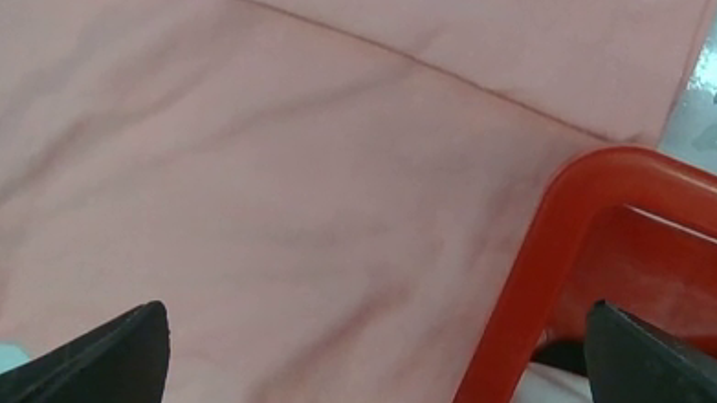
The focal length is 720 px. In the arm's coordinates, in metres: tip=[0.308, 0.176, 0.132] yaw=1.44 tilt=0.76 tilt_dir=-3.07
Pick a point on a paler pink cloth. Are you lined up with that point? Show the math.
Paler pink cloth: at (246, 57)
Where the gripper would land if lowered straight down: (440, 239)
Error right in the picture ≈ -0.071 m
Error up in the picture ≈ 0.066 m
Picture right, in the arm's axes = (cos(yaw), sin(yaw)) = (cos(1.44), sin(1.44)) = (0.130, 0.991)
Picture up, in the arm's axes = (-sin(yaw), cos(yaw)) = (-0.991, 0.130)
Move = error right * picture right + error up * picture up = -0.071 * (0.130, 0.991) + 0.066 * (-0.991, 0.130) = (-0.075, -0.062) m
Goal = tip + move = (0.308, 0.176) + (-0.075, -0.062) = (0.233, 0.114) m
Length of the move = sqrt((-0.075)^2 + (-0.062)^2) = 0.097 m
Lined up (within 0.02 m)? 0.097 >= 0.02, so no
